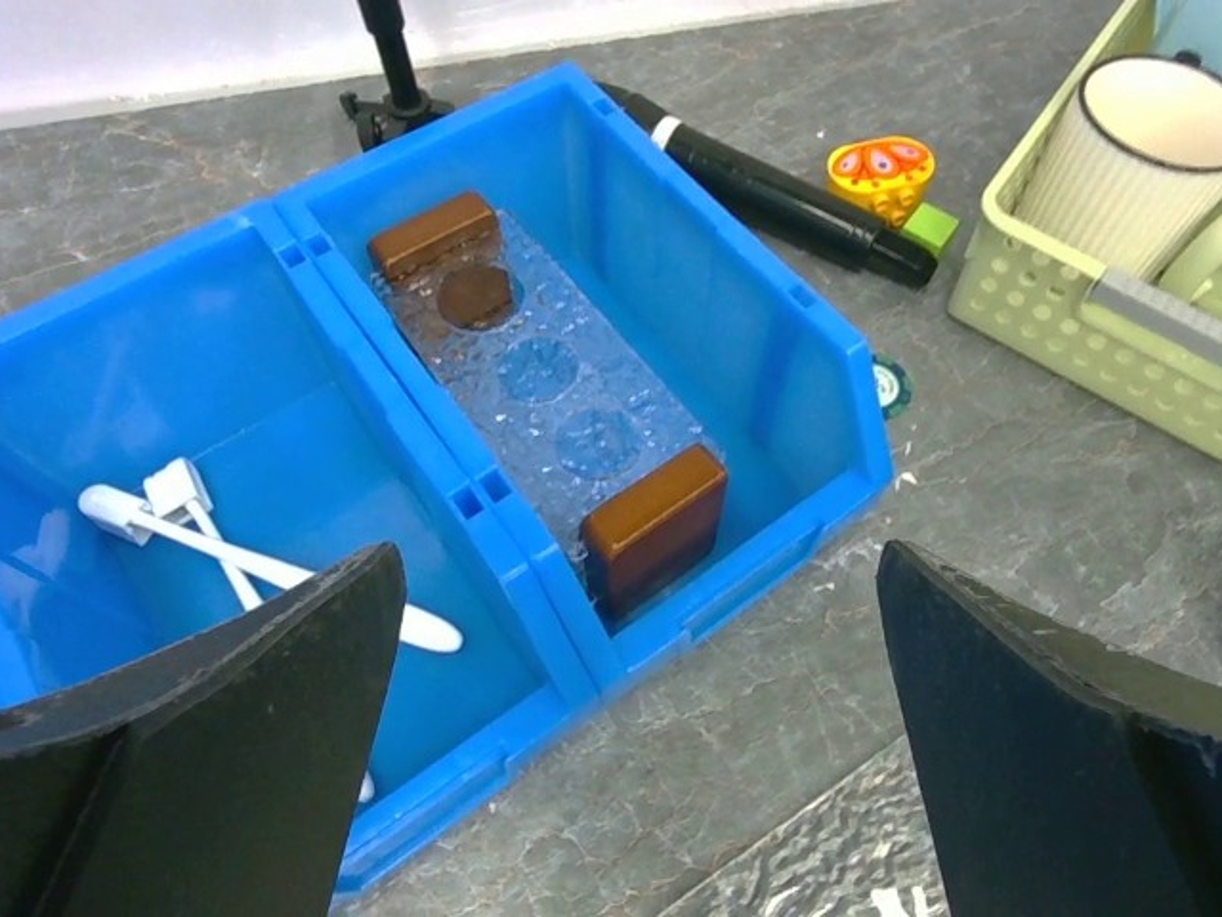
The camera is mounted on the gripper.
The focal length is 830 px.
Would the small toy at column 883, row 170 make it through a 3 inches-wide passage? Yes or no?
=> Yes.
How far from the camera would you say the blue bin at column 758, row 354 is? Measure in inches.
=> 14.1 inches.
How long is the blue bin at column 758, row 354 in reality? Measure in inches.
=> 9.7 inches.
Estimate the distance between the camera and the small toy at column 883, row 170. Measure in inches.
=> 18.4 inches.
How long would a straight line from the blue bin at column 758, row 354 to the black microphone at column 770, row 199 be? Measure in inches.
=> 5.7 inches.
